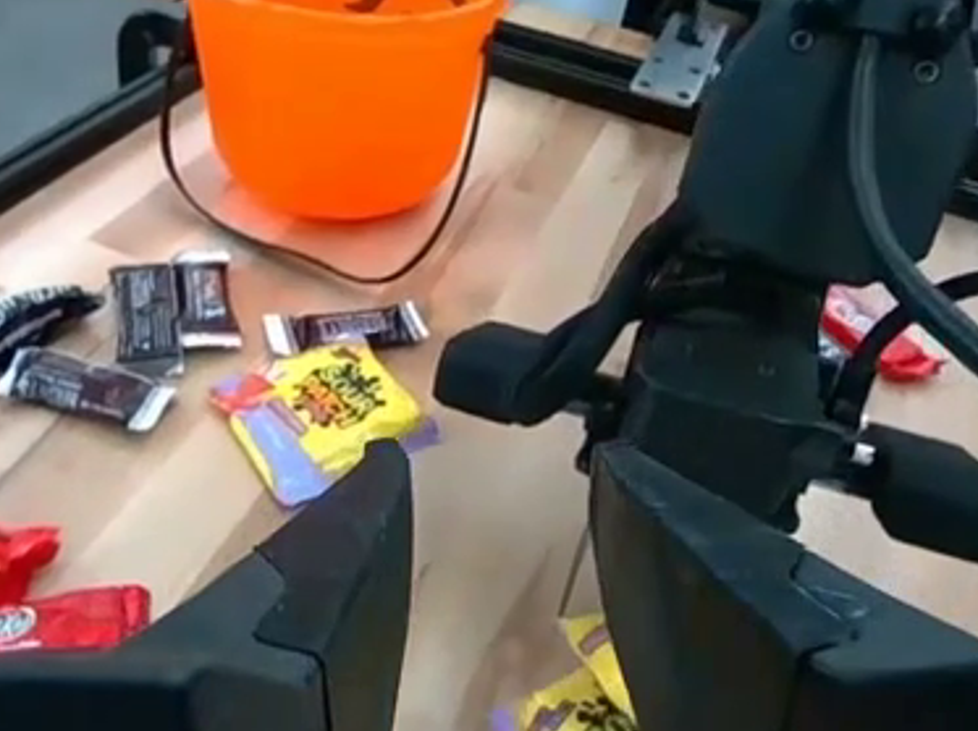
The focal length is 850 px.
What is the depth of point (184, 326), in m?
0.415
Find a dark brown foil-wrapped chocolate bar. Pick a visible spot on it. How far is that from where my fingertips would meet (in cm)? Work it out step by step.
Where the fingertips would meet: at (505, 479), depth ≈ 11.0 cm
Dark brown foil-wrapped chocolate bar: at (48, 378), depth ≈ 37.7 cm
Ahead = object depth - fingertip depth = 37.7 - 11.0 = 26.7 cm
Right of the fingertips ≈ -17.9 cm
Down from the fingertips ≈ 0.2 cm
Distance = sqrt(ahead^2 + right^2 + down^2) = sqrt(26.7^2 + (-17.9)^2 + 0.2^2) = 32.1 cm
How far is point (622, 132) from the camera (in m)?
0.643
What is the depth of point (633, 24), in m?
0.991
